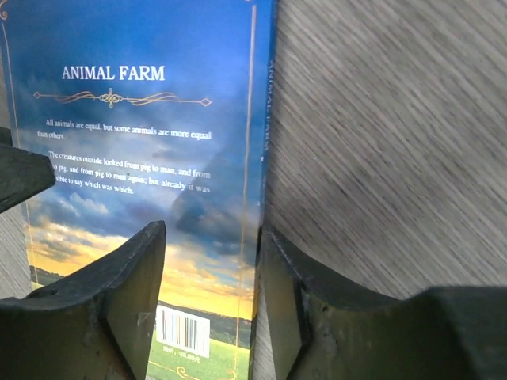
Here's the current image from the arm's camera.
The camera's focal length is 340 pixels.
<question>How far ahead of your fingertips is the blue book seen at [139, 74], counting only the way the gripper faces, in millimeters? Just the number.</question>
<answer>50</answer>
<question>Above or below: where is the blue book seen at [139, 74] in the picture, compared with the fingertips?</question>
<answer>above</answer>
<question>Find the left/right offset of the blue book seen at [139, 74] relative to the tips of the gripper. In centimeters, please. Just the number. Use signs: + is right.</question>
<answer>-3.1</answer>
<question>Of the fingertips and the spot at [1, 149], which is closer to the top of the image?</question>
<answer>the spot at [1, 149]</answer>
